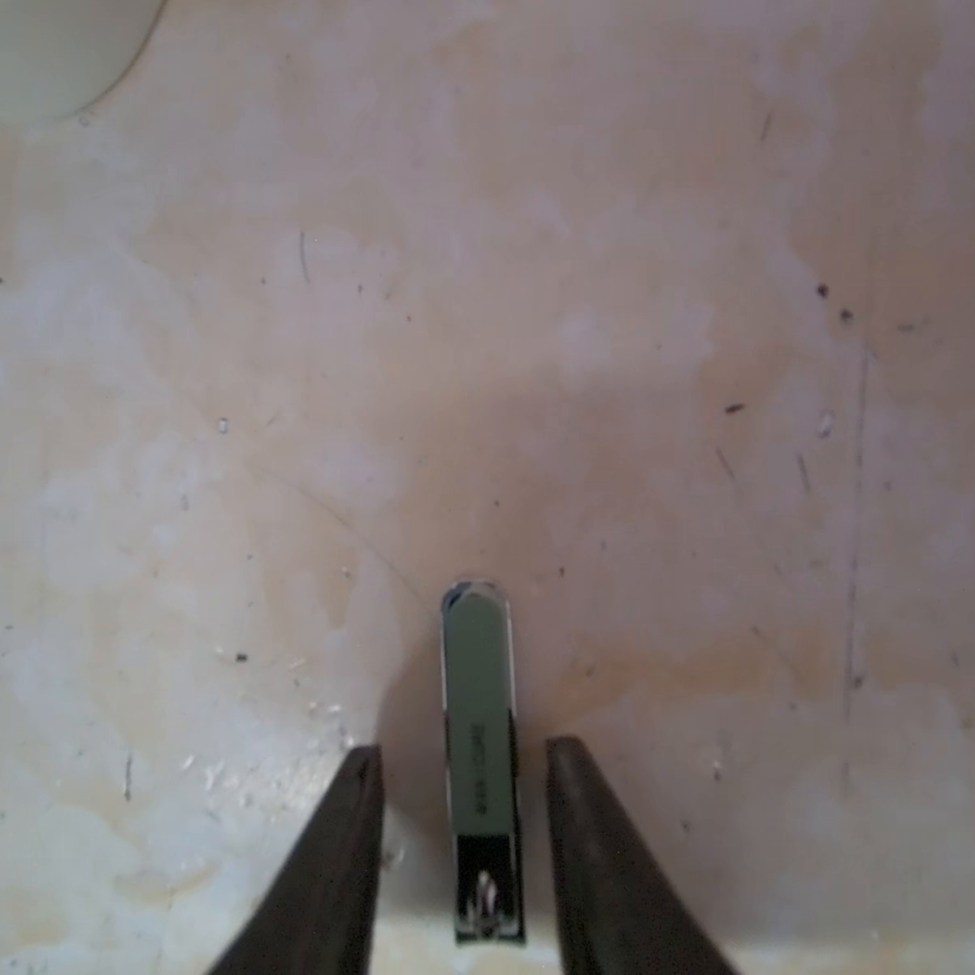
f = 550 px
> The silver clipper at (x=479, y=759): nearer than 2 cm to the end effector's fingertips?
yes
